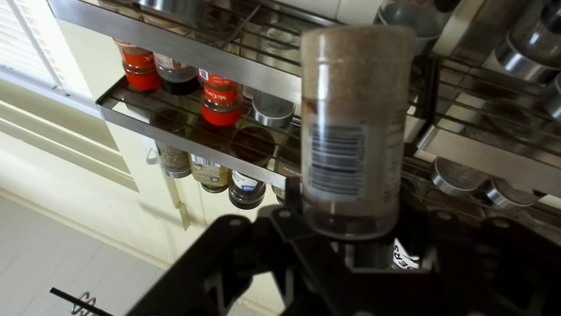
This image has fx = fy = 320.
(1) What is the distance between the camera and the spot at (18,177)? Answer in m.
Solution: approx. 1.107 meters
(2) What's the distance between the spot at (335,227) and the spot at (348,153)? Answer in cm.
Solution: approx. 3.2 centimeters
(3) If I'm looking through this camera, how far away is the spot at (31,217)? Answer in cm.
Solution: approx. 132.6 centimeters
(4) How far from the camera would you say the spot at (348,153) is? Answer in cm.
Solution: approx. 12.0 centimeters
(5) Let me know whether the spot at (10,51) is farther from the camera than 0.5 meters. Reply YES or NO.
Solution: YES
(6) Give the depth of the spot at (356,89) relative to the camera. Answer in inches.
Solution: approx. 4.4 inches
